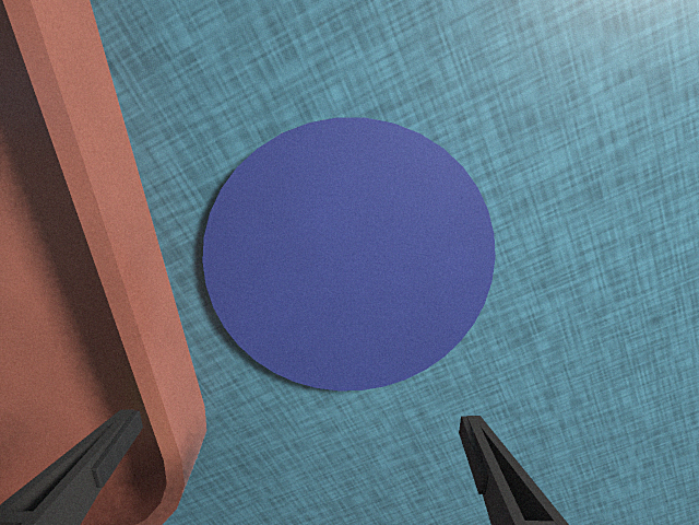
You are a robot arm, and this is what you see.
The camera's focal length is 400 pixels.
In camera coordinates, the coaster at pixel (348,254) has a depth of 14.1 cm.
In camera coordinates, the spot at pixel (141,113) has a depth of 12.6 cm.
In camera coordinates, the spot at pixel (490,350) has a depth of 16.2 cm.
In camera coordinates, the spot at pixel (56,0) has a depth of 10.0 cm.
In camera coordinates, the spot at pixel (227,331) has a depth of 15.5 cm.
